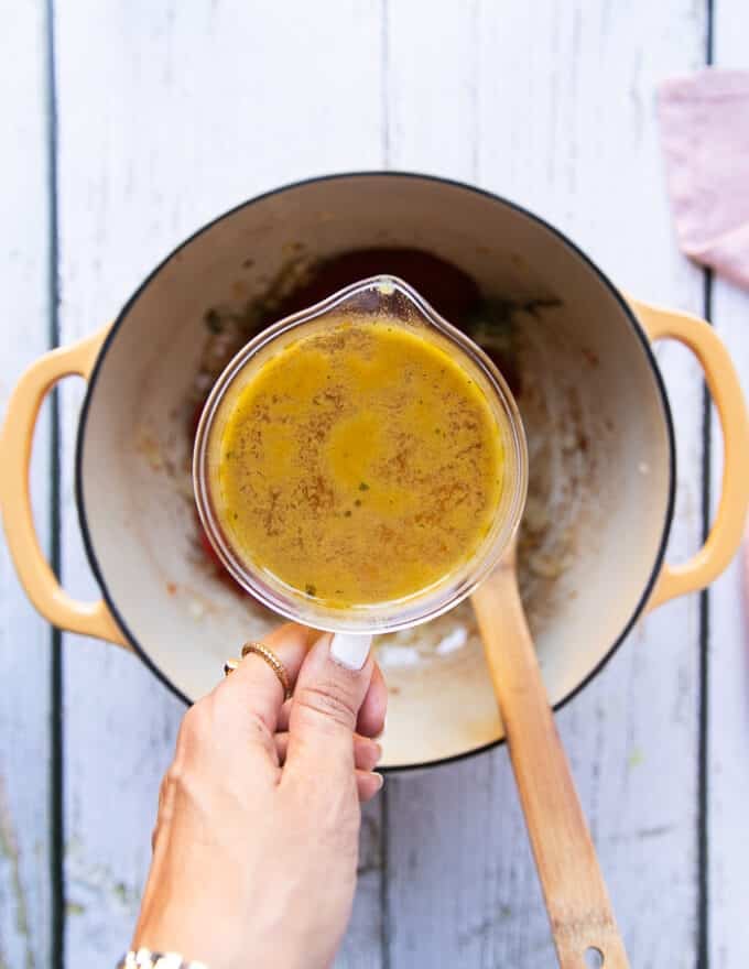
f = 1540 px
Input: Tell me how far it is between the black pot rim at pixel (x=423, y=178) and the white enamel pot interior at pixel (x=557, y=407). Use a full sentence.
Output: Between the black pot rim at pixel (x=423, y=178) and the white enamel pot interior at pixel (x=557, y=407), the distance is 12.8 cm.
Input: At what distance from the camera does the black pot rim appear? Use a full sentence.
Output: The range from the camera to the black pot rim is 55.9 cm.
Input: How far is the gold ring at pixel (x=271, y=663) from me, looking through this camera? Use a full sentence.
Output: The gold ring at pixel (x=271, y=663) lies at roughly 51.6 cm from the camera.
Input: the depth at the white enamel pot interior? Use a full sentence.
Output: The distance between the lens and the white enamel pot interior is 64.1 cm.
